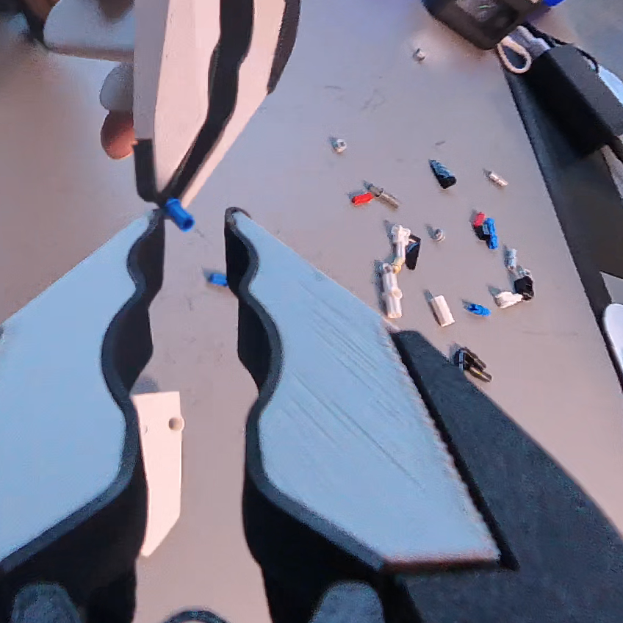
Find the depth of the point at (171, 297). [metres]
0.251
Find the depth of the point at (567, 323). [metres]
0.442
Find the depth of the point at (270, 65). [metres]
0.199
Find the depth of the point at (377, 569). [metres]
0.067
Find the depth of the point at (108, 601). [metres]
0.190
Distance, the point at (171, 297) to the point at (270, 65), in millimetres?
105
